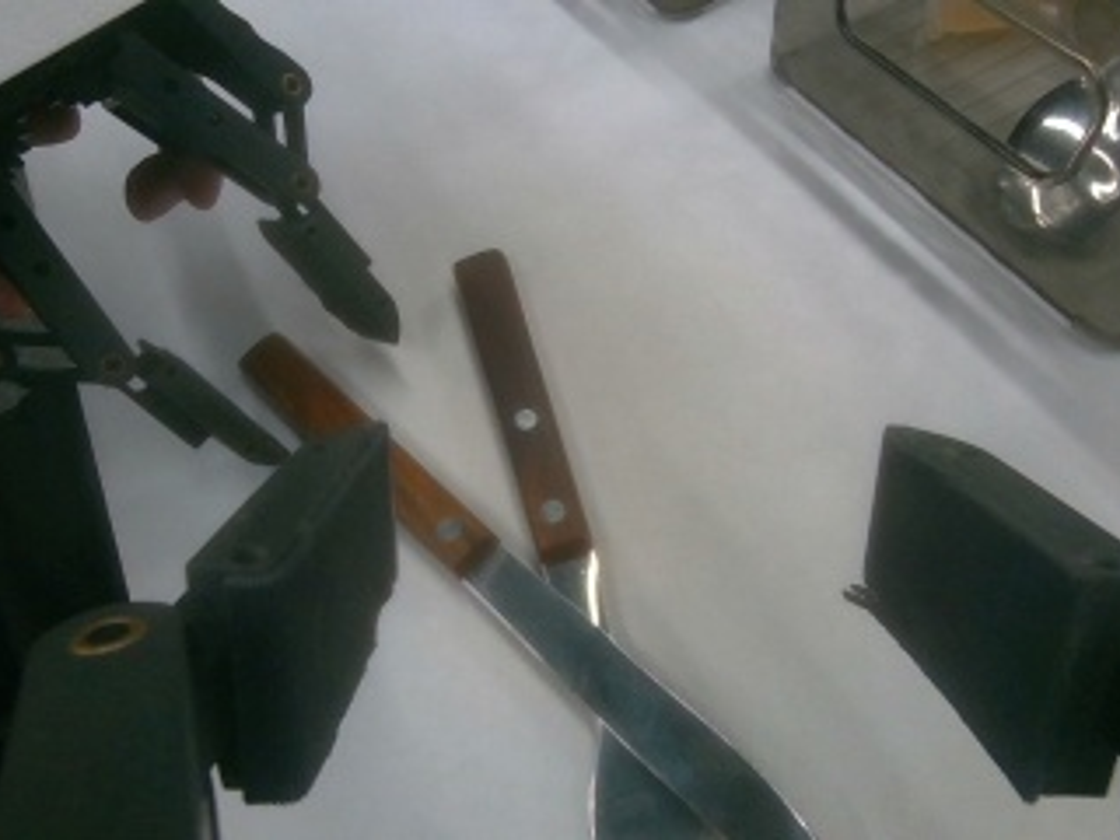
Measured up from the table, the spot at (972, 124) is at 0.033 m.
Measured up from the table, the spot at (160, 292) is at 0.000 m.
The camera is 0.176 m above the table.
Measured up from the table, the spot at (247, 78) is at 0.075 m.
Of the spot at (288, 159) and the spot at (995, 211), the spot at (995, 211) is lower.
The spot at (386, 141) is 0.000 m above the table.
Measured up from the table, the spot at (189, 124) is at 0.077 m.
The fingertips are 0.076 m off the table.
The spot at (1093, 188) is 0.040 m above the table.
